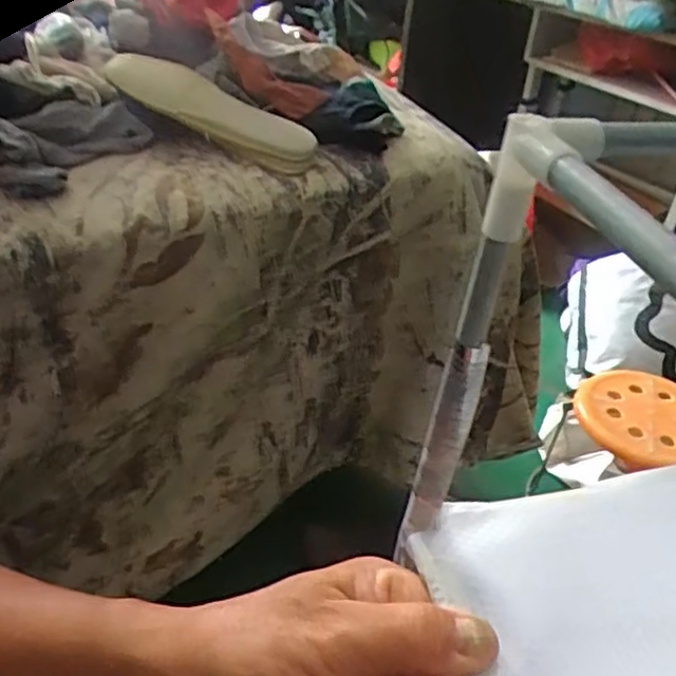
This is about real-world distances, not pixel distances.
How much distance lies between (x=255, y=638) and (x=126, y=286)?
45.0 centimetres

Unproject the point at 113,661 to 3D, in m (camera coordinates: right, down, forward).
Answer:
(-0.089, 0.128, 0.275)

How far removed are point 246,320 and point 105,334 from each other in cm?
15.6

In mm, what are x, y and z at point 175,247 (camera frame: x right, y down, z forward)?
(-152, -85, 651)

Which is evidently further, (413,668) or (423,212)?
(423,212)

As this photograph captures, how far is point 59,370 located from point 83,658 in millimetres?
405

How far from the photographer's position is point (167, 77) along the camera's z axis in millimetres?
769

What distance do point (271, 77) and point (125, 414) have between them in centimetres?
40.2

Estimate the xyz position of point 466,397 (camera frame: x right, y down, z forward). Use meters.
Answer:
(0.046, 0.021, 0.247)

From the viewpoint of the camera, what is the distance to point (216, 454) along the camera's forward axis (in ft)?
2.69

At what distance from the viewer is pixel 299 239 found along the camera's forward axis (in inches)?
28.64

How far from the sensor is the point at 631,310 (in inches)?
53.89

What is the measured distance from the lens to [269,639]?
0.824 ft

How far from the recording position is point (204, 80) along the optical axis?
0.78m

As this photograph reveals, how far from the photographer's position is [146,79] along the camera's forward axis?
2.482 feet

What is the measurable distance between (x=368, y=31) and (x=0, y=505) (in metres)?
2.27

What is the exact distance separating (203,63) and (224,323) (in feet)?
0.98

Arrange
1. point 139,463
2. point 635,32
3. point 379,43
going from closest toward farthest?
point 139,463, point 635,32, point 379,43

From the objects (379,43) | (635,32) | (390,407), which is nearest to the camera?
(390,407)

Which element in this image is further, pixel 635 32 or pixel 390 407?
pixel 635 32

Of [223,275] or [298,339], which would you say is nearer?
[223,275]

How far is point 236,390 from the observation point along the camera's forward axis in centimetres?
79.2

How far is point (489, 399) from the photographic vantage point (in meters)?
0.99
